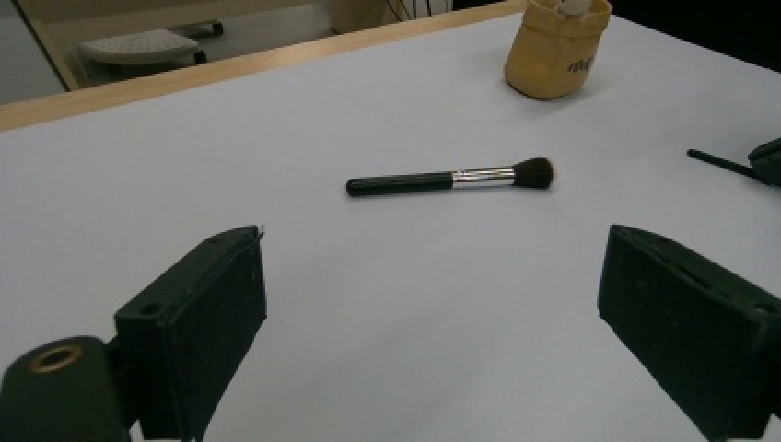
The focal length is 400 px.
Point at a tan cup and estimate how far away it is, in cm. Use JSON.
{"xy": [555, 50], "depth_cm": 35.4}
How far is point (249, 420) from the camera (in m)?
0.17
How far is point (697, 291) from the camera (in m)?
0.07
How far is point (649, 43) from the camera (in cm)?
50.1
